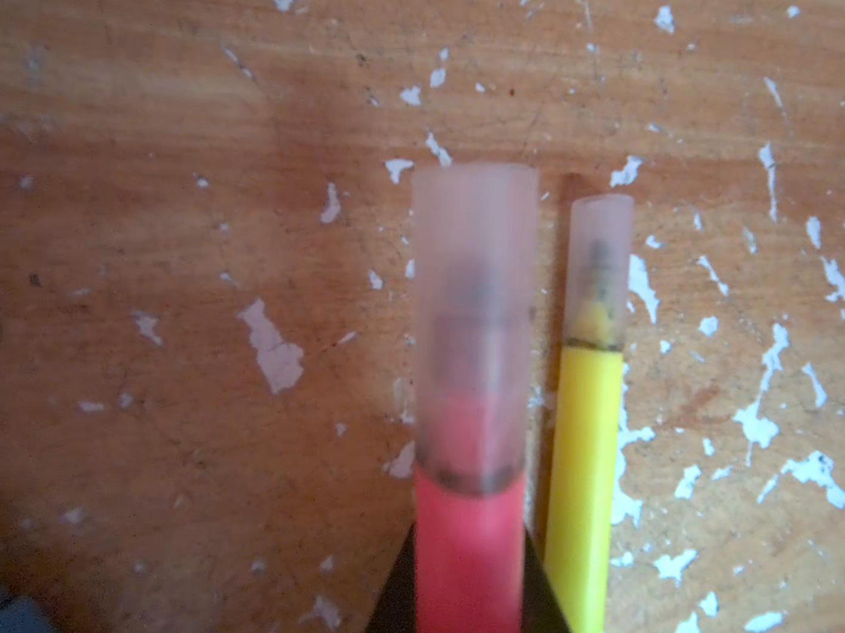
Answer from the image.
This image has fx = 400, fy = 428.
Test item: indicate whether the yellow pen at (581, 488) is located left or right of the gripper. right
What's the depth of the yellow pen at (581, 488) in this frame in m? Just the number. 0.098
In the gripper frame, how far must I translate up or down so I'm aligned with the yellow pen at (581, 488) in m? 0.007 up
